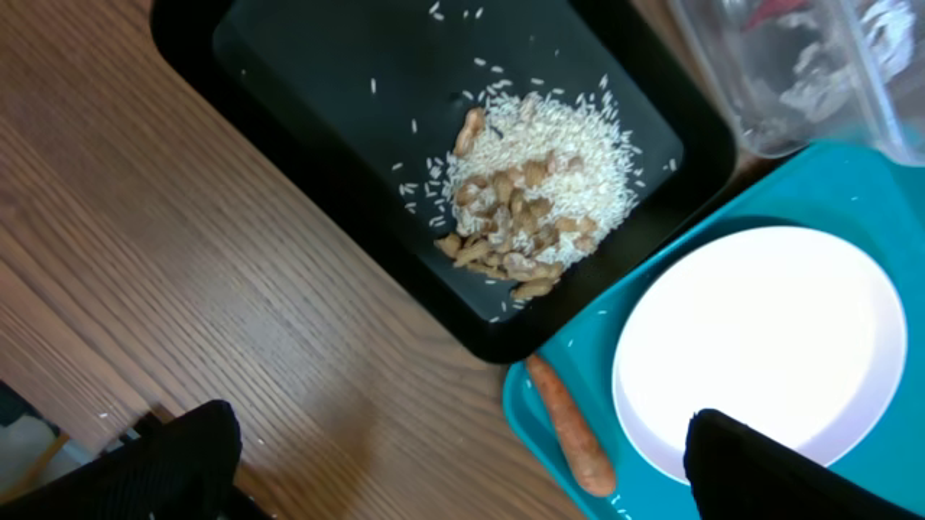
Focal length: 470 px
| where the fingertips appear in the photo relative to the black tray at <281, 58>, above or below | below |
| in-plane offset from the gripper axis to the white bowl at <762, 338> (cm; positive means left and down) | (-20.1, 11.2) |
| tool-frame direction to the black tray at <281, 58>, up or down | up |
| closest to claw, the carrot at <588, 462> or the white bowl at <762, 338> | carrot |
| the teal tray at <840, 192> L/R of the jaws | right |
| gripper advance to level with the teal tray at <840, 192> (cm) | 20.9 |
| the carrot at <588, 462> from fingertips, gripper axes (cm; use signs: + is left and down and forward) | (-8.3, 18.3, 14.7) |
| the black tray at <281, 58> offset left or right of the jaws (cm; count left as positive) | 10.4 |
